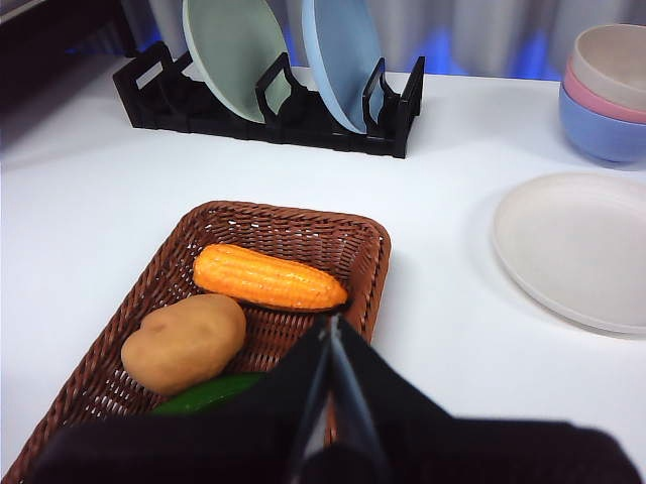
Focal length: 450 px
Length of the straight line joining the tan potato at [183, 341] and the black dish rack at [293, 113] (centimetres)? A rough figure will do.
41cm
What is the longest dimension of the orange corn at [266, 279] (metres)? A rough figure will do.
0.13m
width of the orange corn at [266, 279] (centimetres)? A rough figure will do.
4cm
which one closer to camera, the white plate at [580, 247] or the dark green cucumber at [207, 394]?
the dark green cucumber
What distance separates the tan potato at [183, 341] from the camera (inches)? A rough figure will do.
12in
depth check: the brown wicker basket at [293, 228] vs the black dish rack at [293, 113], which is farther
the black dish rack
